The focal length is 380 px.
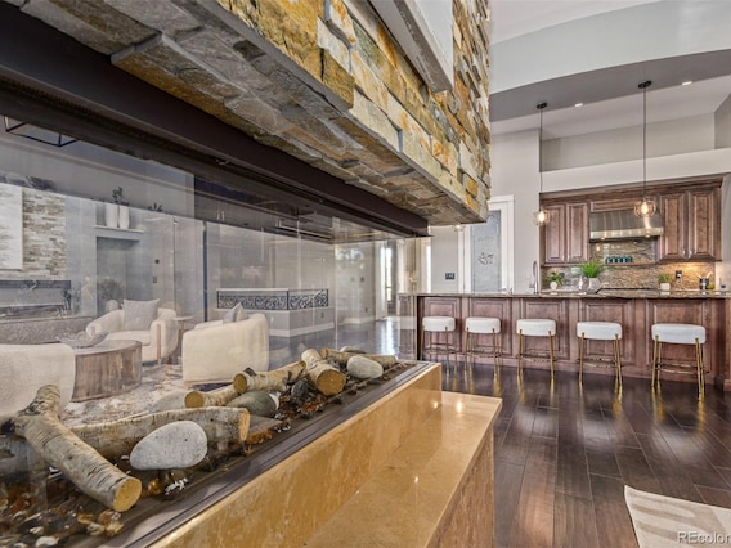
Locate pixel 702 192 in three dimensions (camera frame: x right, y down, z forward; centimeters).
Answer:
(519, -126, 610)

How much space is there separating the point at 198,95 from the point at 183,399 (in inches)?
23.0

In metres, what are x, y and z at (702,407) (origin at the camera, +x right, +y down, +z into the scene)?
(3.10, 1.23, 3.64)

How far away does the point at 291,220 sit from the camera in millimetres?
1127

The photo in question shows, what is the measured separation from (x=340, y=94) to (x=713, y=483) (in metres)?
2.99

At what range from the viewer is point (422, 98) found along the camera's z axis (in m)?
1.19

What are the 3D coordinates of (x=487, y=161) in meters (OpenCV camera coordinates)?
(0.70, -0.65, 2.22)

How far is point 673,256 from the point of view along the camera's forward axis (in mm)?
6294

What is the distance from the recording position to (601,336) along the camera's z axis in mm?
4436

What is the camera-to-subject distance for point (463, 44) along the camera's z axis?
5.46 feet

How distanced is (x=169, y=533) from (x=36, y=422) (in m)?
0.25

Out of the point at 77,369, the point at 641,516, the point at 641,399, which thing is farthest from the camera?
the point at 641,399

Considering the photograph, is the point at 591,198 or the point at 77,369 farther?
the point at 591,198

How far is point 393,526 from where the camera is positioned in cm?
88

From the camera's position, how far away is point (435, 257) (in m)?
7.39

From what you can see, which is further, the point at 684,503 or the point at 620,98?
the point at 620,98

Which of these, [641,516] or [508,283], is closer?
[641,516]

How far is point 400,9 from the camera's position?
93cm

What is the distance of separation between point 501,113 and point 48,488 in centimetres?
606

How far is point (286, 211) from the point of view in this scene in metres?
1.08

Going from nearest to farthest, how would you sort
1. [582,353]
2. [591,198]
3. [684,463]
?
[684,463]
[582,353]
[591,198]

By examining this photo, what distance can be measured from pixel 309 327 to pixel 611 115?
7083 millimetres

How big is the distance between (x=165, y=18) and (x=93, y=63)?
0.44 ft
